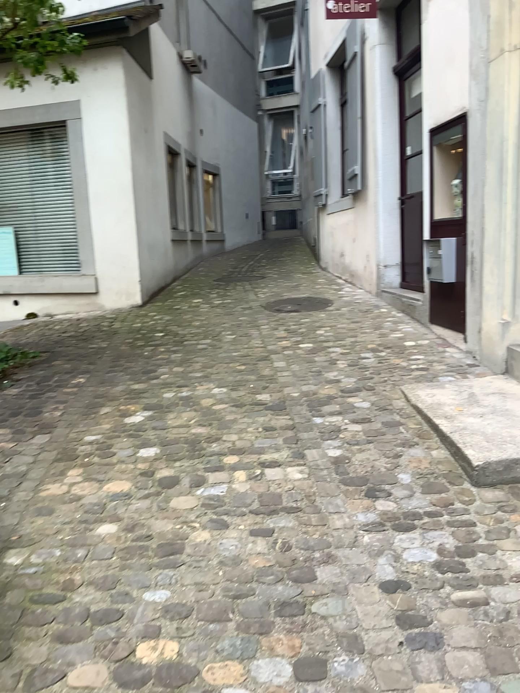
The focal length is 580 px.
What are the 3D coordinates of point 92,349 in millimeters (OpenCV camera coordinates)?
(-1369, 85, 4750)

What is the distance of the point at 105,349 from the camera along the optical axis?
472 cm

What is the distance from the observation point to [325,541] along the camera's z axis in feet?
7.12

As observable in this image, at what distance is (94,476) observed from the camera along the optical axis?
2.68m

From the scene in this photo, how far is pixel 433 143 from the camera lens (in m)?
4.47

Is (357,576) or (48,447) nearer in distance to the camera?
(357,576)

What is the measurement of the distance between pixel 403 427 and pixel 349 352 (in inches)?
51.6

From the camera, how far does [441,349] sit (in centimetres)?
414

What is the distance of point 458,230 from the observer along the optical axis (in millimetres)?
4480

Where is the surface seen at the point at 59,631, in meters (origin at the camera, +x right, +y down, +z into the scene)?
(-0.62, 0.90, 1.79)

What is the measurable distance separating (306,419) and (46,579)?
159 centimetres

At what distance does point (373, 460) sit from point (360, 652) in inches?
43.5

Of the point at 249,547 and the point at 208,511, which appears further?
the point at 208,511

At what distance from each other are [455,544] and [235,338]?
297cm

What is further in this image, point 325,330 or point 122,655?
point 325,330

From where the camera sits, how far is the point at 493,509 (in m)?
2.29

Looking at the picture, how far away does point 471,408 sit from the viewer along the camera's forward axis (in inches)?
118

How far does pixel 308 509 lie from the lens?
2.38 metres

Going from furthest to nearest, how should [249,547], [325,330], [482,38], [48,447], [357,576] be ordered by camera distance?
[325,330] → [482,38] → [48,447] → [249,547] → [357,576]

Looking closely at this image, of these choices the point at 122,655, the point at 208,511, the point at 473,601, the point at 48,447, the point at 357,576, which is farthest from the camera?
the point at 48,447

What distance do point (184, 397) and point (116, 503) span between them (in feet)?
3.93

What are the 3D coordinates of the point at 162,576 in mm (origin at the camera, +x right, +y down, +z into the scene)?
(-333, 821, 1997)

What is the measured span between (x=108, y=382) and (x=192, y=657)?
2518 mm
